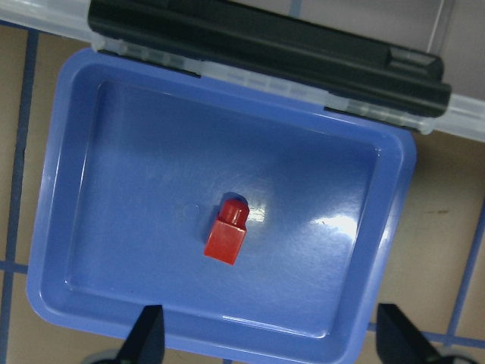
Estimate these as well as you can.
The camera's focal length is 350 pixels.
[request] Estimate the straight-line distance from the gripper tips to the red block. Answer in cm. No need to be exact. Reply in plain English.
[reply] Distance from the fingertips to the red block: 18 centimeters.
